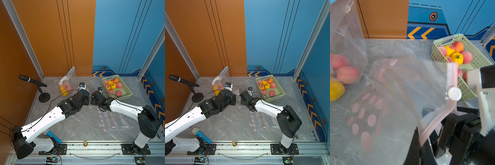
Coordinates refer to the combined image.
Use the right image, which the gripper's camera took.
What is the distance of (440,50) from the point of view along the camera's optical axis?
1.397 feet

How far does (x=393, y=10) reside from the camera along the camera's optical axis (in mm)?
422

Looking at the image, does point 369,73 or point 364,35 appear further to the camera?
point 364,35

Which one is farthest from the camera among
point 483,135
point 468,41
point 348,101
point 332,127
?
point 468,41

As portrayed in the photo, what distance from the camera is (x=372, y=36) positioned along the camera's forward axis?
51.3 centimetres

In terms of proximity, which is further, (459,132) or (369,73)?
(369,73)

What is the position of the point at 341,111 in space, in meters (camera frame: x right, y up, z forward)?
(-0.232, -0.089, 0.330)

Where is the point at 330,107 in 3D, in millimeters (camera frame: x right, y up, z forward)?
(-268, -76, 332)

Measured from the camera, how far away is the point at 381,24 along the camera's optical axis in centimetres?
46.7

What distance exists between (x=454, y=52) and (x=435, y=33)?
0.634 feet

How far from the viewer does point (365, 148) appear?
0.29 metres

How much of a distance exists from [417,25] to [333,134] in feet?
1.80

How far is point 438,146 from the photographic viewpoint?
0.13 meters

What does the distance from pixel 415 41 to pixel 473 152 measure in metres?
0.52

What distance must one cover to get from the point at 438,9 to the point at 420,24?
110 mm

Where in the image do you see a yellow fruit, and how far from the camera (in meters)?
[330, 91], 0.303 meters

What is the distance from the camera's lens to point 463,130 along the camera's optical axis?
115mm

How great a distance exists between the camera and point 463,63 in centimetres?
46.8

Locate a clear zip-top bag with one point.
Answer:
(391, 93)

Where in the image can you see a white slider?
(454, 92)
